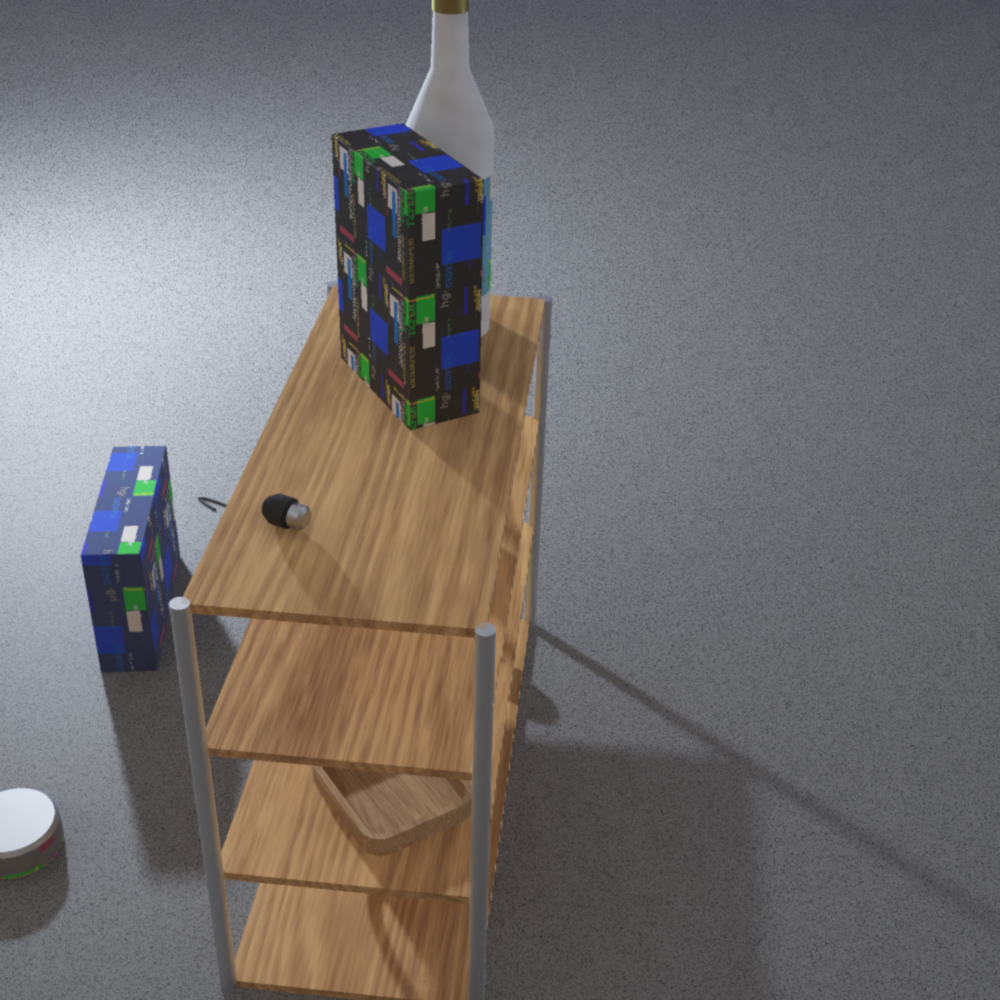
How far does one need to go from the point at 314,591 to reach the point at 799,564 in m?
0.87

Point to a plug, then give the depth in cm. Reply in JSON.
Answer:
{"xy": [286, 512], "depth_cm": 99.6}

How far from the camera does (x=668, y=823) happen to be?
1319mm

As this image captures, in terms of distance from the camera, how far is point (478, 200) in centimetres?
104.7

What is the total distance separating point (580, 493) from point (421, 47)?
79.23 inches

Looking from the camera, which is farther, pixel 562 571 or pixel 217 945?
pixel 562 571

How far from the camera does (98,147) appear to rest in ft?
9.18

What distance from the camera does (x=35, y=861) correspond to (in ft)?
4.07

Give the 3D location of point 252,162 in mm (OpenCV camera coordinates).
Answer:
(-489, -667, 2749)

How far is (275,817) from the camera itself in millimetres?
1127

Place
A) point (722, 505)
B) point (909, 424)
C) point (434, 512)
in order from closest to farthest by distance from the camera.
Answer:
1. point (434, 512)
2. point (722, 505)
3. point (909, 424)

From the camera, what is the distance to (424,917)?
121.0cm

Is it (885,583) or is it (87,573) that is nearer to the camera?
(87,573)

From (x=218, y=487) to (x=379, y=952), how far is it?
0.77 meters

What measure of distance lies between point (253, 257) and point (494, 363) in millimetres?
1254

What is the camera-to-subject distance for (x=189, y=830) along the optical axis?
129.7cm

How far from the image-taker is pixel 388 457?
109.2 cm

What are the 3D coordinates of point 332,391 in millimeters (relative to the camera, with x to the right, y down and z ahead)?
(-142, -92, 1177)
